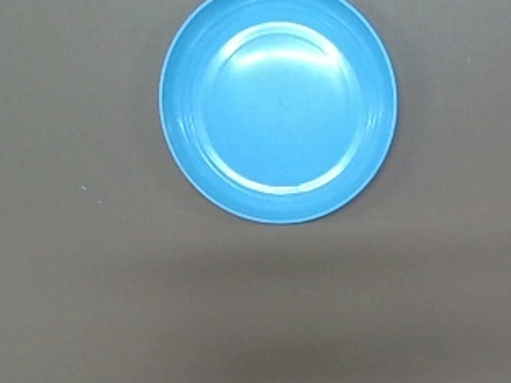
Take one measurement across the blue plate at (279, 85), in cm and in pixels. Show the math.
Actual size ≈ 19.8 cm
Edges: (159, 101), (395, 101)
Size in pixels = 395 − 159 = 236 px
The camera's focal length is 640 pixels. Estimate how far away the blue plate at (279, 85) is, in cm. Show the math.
Depth = focal length × actual size ÷ size in pixels = 640 × 19.8 ÷ 236 = 53.7 cm
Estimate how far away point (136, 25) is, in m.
0.530
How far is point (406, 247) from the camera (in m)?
0.589
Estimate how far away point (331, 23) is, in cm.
52.0
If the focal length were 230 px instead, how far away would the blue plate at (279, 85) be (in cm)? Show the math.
Depth = focal length × actual size ÷ size in pixels = 230 × 19.8 ÷ 236 = 19.3 cm
